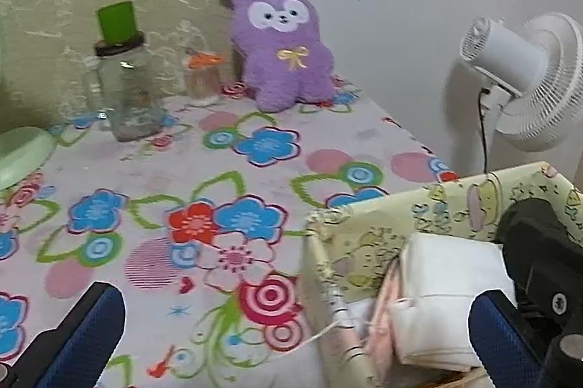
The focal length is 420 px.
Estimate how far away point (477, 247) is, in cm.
23.5
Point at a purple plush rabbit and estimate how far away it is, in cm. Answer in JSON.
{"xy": [284, 41], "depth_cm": 57.2}
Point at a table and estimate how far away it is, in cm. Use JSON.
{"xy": [169, 237], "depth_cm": 38.2}
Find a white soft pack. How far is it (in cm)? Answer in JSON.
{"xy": [452, 284], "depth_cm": 21.1}
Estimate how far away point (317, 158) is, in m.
0.481
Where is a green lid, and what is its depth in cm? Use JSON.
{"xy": [117, 23], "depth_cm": 47.9}
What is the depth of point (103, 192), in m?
0.451
